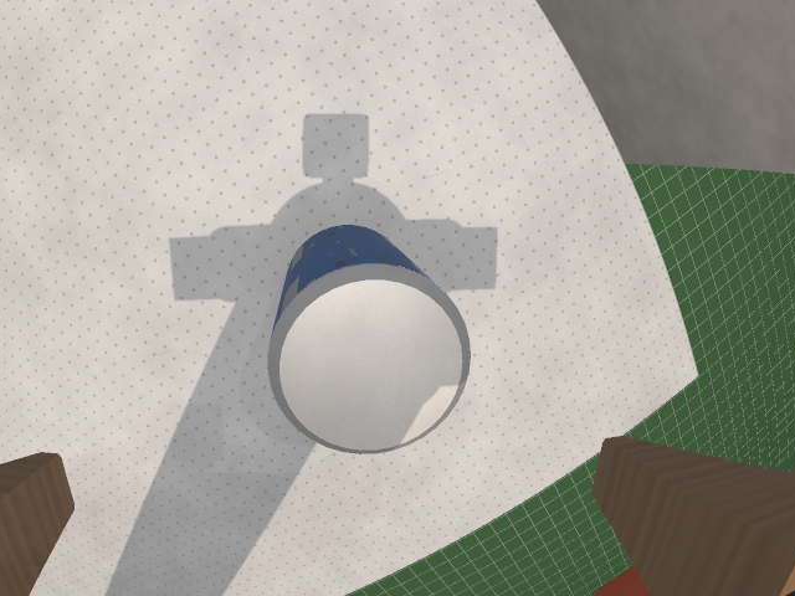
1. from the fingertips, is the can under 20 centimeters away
Yep.
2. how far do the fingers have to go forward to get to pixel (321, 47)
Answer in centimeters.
19.5 centimeters.
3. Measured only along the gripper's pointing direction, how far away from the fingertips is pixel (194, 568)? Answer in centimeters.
20.0 centimeters.
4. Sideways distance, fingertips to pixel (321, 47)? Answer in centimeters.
Left 0.4 centimeters.
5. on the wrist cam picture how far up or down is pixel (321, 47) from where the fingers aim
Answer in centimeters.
Up 12.3 centimeters.
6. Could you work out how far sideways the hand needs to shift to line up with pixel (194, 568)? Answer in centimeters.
Left 9.6 centimeters.
